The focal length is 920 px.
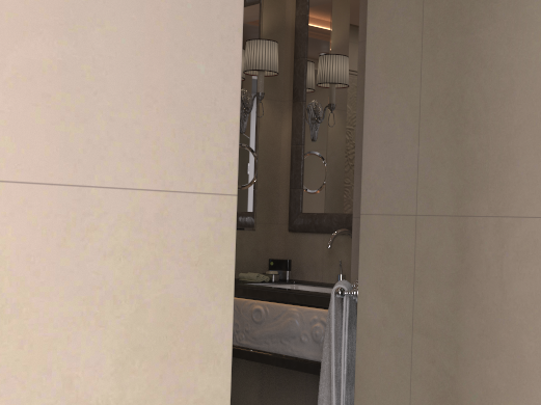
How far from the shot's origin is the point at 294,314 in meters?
3.88

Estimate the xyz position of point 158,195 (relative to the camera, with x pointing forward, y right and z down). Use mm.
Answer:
(1138, -136, -8)

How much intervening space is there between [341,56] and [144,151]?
3433 mm

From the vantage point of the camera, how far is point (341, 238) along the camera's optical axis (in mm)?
4436

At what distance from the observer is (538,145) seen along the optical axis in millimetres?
2029

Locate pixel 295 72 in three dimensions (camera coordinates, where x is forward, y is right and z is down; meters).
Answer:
(4.70, 0.13, -0.66)

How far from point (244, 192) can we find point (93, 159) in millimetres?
3586

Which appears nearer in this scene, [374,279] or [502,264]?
[502,264]

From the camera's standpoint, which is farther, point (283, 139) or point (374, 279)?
point (283, 139)

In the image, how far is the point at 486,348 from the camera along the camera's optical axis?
2115 mm

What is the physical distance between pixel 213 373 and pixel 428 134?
126 cm

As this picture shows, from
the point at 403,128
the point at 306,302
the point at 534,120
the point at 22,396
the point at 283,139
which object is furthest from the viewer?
the point at 283,139

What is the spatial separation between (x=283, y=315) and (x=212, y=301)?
9.12 feet

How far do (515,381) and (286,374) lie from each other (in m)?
2.63

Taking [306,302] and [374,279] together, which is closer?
[374,279]

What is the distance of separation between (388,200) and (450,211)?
0.69 feet

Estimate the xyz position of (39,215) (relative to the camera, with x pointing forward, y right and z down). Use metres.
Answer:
(1.04, -0.26, 0.01)

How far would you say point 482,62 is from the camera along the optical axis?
2.16 metres

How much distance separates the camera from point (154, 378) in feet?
3.72

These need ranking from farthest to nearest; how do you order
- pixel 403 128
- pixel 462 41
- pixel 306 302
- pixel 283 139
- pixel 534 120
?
1. pixel 283 139
2. pixel 306 302
3. pixel 403 128
4. pixel 462 41
5. pixel 534 120

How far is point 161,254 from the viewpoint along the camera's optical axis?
1141 mm

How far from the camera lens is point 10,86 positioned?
1023mm

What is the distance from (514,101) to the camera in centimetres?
209
